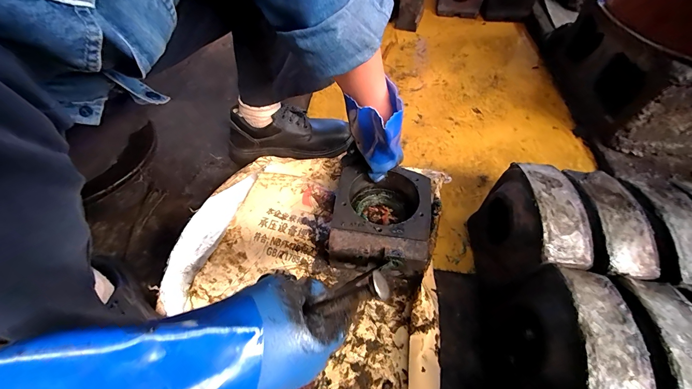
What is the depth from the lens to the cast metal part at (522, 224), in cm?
44.8
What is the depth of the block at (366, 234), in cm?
51.1
